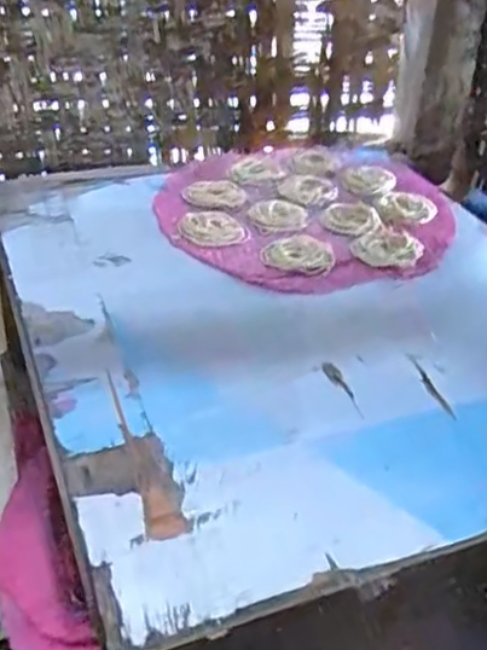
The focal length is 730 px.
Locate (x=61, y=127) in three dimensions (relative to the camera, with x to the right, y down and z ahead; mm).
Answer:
(-278, -301, 1094)

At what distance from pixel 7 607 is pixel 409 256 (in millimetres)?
516

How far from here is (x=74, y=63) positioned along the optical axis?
1053mm

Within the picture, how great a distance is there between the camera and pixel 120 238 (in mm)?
756

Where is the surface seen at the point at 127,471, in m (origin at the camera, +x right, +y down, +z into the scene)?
(-0.080, 0.101, 0.510)

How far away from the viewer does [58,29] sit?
102.7 centimetres

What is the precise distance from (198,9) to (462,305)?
63.8 cm

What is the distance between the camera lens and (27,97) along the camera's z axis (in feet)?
3.484

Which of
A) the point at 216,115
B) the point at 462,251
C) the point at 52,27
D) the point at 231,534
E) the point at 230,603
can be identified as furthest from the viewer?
the point at 216,115

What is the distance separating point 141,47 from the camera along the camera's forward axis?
1066mm

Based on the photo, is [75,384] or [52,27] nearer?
[75,384]

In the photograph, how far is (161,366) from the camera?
606 millimetres

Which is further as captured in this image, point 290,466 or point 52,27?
point 52,27

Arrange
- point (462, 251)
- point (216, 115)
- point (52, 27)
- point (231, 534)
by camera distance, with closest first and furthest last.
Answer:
point (231, 534)
point (462, 251)
point (52, 27)
point (216, 115)

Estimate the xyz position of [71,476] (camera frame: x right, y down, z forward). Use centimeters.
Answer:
(-11.7, 10.3, 50.5)

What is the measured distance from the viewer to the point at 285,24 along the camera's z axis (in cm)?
111.0

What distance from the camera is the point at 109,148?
3.676 ft

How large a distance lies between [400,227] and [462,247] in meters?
0.068

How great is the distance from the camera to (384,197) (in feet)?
2.868

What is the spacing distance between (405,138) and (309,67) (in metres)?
0.213

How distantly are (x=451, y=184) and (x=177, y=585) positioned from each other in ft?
3.181

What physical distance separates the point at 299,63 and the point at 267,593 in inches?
35.22

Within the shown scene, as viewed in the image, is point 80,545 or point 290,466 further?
point 290,466
